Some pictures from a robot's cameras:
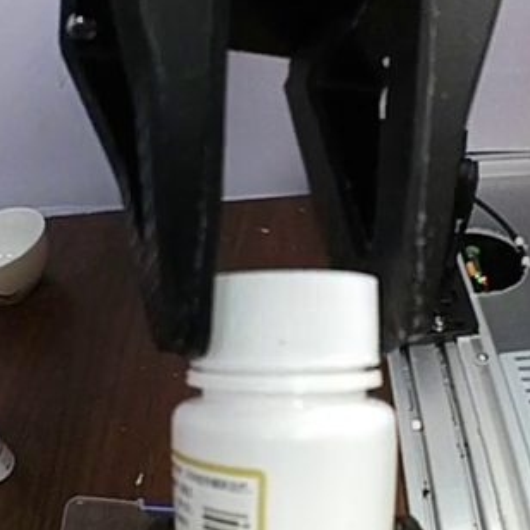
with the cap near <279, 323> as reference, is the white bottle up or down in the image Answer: down
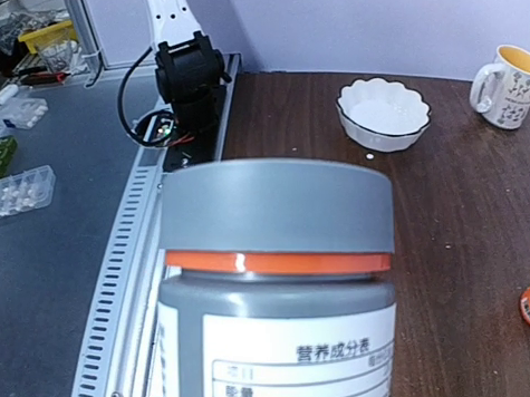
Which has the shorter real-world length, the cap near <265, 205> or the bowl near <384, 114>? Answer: the cap
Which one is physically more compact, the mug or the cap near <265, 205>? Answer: the cap
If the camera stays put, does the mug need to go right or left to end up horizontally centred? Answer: left
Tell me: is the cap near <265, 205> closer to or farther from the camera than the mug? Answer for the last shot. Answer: closer
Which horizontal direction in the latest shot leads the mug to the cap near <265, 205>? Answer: left
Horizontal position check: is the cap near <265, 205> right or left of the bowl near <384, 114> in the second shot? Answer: left
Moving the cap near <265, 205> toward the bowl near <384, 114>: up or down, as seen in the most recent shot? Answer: up
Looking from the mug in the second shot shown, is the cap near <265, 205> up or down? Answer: down
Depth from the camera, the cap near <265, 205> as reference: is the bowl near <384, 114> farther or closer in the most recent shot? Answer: farther
